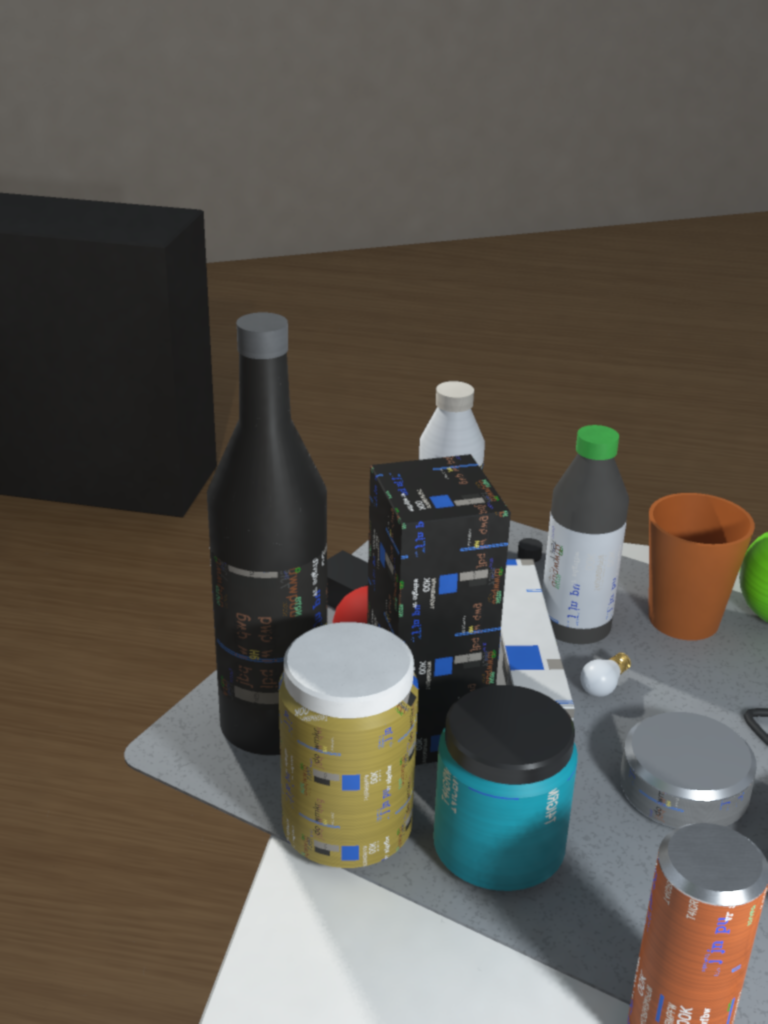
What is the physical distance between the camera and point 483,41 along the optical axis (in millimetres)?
3468

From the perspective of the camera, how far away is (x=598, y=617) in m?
0.975

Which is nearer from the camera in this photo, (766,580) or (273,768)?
(273,768)

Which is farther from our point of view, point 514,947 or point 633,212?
point 633,212

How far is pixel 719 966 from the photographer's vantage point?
616 millimetres

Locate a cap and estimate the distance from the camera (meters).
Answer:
(530, 549), 1.079 meters

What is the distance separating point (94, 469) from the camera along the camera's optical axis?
2329 mm

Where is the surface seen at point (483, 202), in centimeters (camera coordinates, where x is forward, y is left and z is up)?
(370.7, -29.0, 90.4)

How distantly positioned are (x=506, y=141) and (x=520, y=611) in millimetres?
2936

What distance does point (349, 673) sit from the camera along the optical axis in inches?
28.79

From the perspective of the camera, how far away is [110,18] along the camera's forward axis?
3.131 meters

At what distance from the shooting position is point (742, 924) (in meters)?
0.604

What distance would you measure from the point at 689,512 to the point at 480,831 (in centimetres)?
37.2

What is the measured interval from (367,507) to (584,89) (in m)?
1.828

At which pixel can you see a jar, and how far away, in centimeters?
[504, 787], 72.4 centimeters

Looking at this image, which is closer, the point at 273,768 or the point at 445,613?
the point at 445,613

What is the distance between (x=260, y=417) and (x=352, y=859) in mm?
273

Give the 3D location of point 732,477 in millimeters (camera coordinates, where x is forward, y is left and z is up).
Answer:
(2528, -694, 69)

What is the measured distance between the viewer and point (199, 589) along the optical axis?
2149 mm
